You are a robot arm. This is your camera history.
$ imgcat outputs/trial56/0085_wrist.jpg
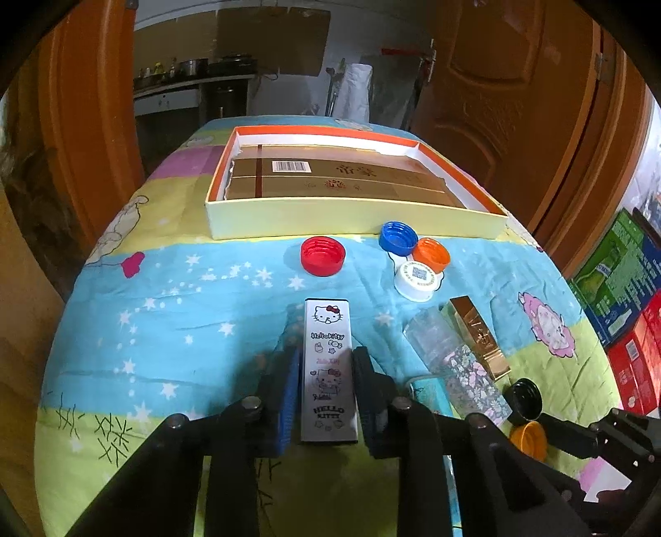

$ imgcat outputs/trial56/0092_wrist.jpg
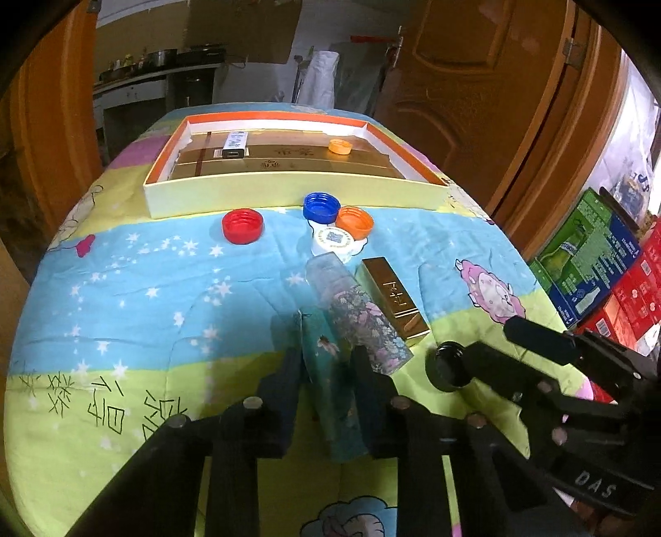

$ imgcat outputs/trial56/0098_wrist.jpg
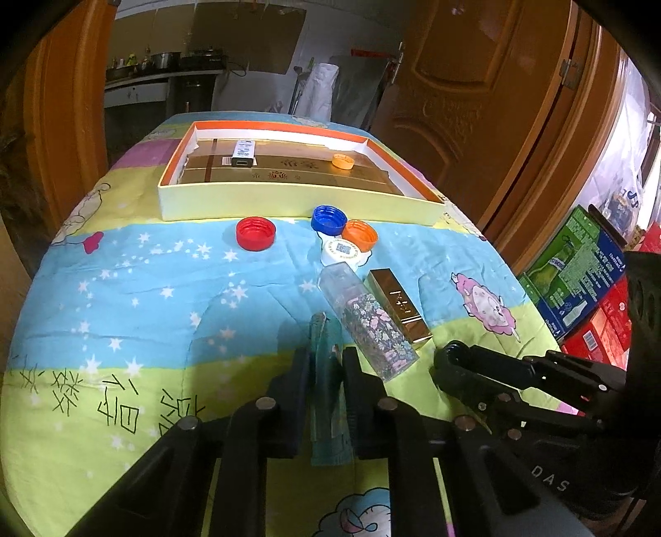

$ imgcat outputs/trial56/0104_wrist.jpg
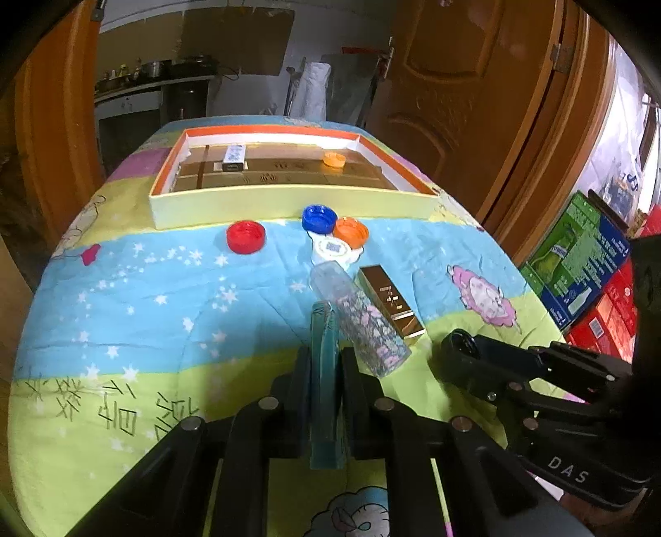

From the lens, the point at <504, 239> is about 0.553 m away.
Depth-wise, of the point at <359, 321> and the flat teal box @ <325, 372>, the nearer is the flat teal box @ <325, 372>.
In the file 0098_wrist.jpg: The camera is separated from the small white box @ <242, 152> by 0.252 m.
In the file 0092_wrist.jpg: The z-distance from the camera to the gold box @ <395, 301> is 0.143 m.
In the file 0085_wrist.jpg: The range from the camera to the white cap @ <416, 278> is 0.162 m.
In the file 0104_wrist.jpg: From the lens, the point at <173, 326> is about 0.129 m away.
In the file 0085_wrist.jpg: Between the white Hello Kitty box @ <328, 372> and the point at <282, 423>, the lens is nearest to the point at <282, 423>.
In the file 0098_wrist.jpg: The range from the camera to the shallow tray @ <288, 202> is 0.206 m.
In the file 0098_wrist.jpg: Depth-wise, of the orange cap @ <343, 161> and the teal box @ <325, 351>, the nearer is the teal box.
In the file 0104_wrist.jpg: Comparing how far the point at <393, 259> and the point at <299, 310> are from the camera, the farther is the point at <393, 259>.
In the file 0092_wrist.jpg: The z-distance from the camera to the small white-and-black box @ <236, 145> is 0.237 m.
